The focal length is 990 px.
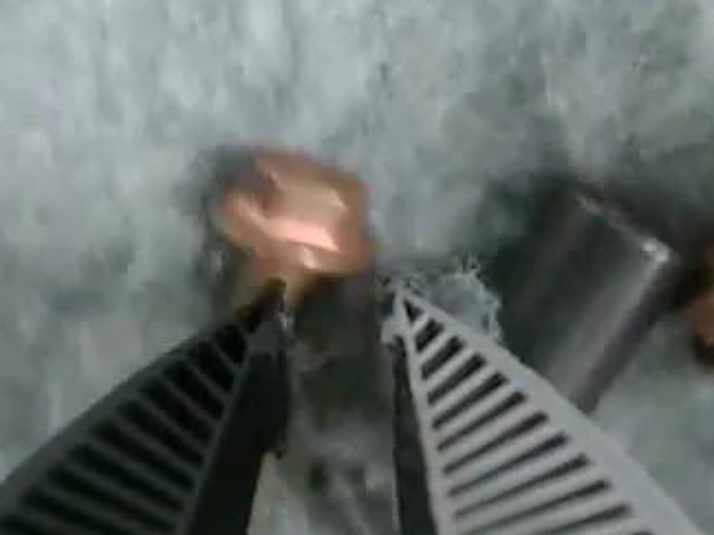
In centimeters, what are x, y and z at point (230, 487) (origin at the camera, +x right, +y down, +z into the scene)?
(-1.4, 2.4, 11.1)

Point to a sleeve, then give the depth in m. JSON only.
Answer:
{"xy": [587, 291], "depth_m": 0.111}

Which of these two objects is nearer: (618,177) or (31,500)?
(31,500)

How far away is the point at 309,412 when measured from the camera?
0.132 m

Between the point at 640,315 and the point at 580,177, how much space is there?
19mm

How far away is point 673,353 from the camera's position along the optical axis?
12.5 cm

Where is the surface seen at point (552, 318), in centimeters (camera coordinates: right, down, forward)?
(2.2, 0.6, 11.2)

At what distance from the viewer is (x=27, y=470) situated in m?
0.099

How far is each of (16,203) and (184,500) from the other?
5.5 cm

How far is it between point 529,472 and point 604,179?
0.138ft

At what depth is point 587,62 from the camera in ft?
0.390

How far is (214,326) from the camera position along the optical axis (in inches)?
4.61

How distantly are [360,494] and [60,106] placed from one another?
2.53 inches

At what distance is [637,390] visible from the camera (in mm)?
126

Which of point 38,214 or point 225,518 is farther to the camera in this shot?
point 38,214

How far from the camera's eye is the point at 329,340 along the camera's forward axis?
129 millimetres

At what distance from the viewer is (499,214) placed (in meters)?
0.124
